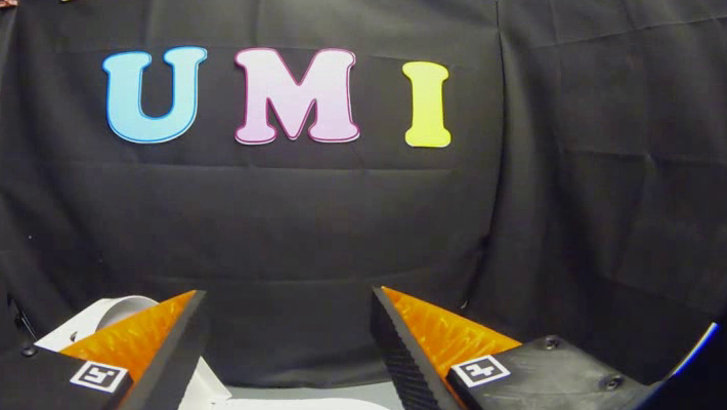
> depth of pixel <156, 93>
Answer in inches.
29.6 inches
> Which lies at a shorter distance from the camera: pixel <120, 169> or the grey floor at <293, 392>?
Pixel <120, 169>
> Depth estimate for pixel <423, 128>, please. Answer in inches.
38.9 inches
